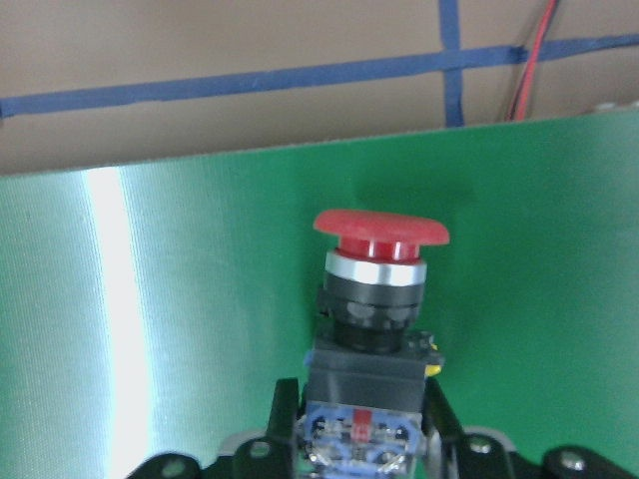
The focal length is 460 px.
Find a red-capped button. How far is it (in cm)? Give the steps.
Position in the image: (371, 235)
Opposite edges: (321, 231), (447, 243)
Apparent size = √((447 − 321)² + (243 − 231)²) = 127 px
Real size ≈ 3.8 cm
Distance from the camera = focal length × real size / apparent size = 460 × 3.8 / 127 = 13.8 cm
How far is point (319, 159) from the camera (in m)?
0.171
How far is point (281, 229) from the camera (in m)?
0.174
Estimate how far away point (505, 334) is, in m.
0.176
